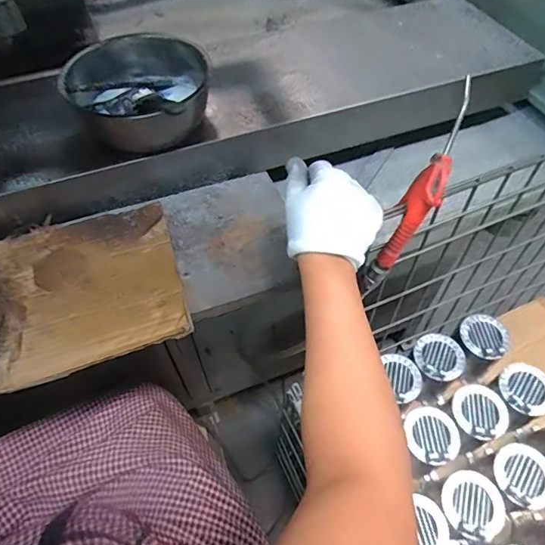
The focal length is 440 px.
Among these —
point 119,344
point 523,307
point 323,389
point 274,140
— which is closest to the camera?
point 323,389

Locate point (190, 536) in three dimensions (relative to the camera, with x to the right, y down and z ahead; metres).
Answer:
(-0.085, 0.272, 0.460)

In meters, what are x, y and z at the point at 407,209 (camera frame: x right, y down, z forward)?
(0.143, -0.067, 0.462)

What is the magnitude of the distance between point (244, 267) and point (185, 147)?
0.624 feet

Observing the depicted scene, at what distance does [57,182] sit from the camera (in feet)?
1.853

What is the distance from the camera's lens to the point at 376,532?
0.828ft

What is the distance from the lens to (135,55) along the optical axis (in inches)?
23.96

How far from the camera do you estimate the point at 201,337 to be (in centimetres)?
86.4

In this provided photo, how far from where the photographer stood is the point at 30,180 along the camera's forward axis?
56.1 centimetres

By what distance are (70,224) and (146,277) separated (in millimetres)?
145

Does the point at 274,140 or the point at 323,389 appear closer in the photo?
the point at 323,389

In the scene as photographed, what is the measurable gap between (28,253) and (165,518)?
35.4 centimetres

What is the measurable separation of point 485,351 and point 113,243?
2.069 ft

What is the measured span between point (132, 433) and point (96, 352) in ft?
0.528

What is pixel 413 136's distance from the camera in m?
0.740

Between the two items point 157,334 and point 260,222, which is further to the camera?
point 260,222

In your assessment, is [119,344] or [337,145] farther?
[337,145]

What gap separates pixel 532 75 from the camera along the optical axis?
28.19 inches

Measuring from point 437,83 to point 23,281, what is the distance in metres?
0.649

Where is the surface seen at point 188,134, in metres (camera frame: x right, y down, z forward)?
(-0.113, -0.186, 0.587)

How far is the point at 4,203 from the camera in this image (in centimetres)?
56.6

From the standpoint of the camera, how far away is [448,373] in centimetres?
74.9

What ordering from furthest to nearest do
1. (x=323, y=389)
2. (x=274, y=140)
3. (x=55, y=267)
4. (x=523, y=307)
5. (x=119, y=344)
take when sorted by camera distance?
(x=523, y=307)
(x=274, y=140)
(x=55, y=267)
(x=119, y=344)
(x=323, y=389)
